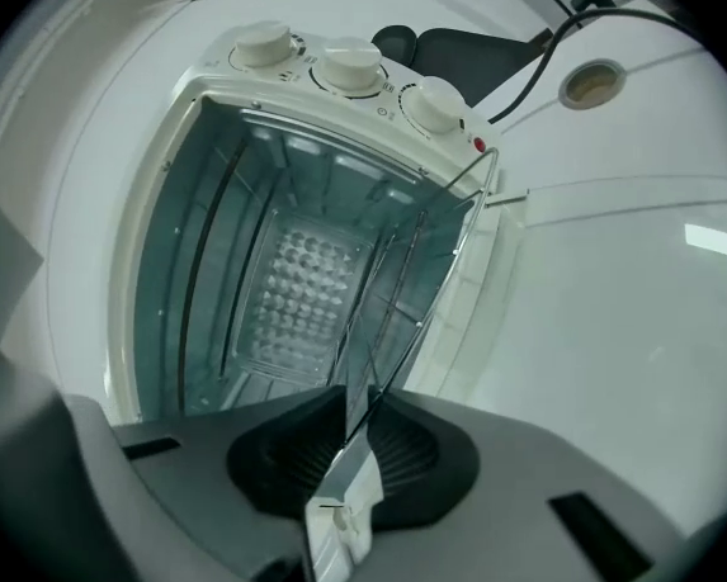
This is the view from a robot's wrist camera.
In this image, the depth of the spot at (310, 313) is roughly 14 inches.
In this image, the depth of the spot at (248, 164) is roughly 6 inches.
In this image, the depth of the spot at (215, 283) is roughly 9 inches.
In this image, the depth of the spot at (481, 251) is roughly 5 inches.
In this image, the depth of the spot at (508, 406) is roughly 3 inches.
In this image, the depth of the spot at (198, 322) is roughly 8 inches.
